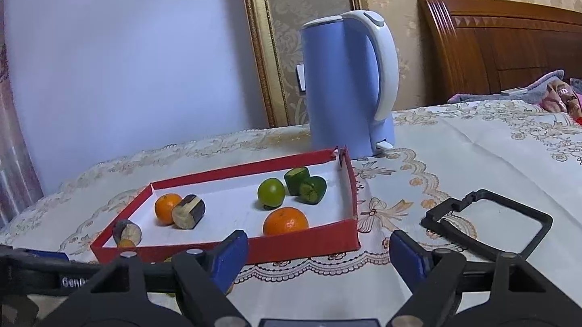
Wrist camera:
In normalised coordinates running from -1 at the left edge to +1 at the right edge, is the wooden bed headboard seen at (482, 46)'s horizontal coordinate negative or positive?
positive
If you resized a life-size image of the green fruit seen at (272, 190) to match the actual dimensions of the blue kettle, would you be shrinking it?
no
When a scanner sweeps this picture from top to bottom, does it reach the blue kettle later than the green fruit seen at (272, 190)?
no
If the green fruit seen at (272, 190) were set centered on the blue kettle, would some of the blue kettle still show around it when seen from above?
yes
